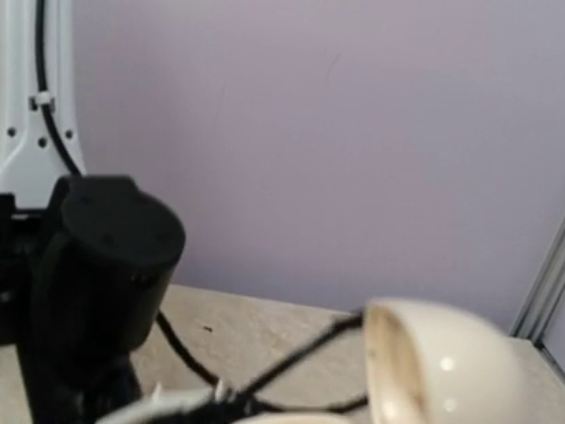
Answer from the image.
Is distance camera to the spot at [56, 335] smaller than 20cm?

nope

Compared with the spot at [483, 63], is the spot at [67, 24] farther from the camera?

nope

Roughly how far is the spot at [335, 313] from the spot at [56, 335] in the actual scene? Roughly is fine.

Roughly 60cm.

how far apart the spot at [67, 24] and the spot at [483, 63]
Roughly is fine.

Around 59cm, point to point.

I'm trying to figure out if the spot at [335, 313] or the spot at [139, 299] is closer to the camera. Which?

Going with the spot at [139, 299].

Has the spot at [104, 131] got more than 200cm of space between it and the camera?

nope

